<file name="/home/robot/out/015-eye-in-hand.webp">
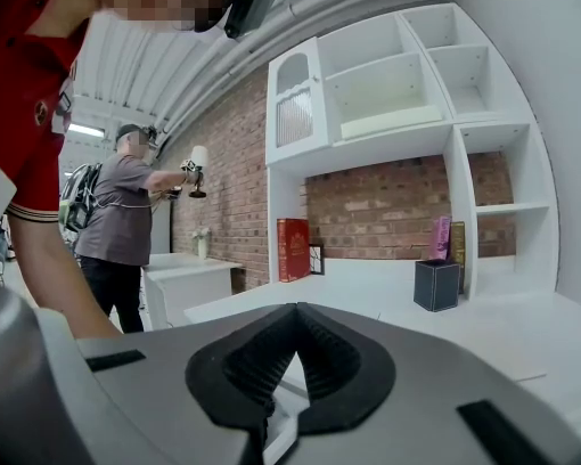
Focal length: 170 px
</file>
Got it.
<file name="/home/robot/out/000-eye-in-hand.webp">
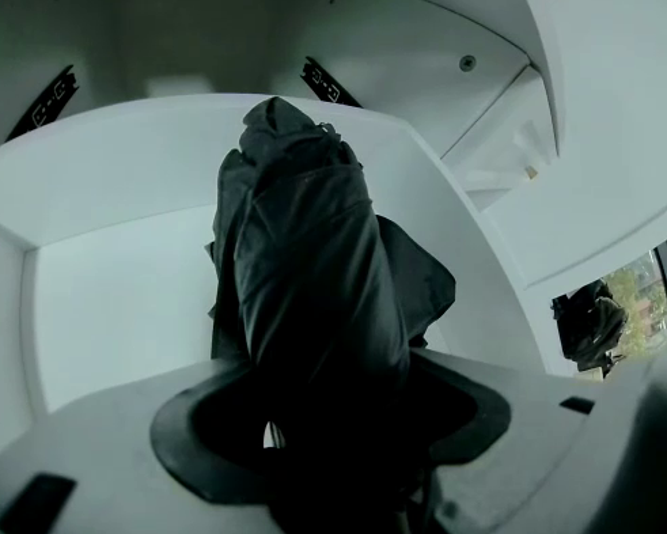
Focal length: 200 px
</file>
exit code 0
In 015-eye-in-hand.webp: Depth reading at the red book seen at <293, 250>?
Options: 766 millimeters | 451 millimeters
766 millimeters
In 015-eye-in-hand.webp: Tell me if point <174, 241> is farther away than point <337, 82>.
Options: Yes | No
Yes
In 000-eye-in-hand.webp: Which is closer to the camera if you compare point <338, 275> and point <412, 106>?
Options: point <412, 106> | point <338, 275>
point <338, 275>
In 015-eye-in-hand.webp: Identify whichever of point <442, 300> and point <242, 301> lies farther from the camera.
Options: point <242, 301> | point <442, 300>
point <242, 301>
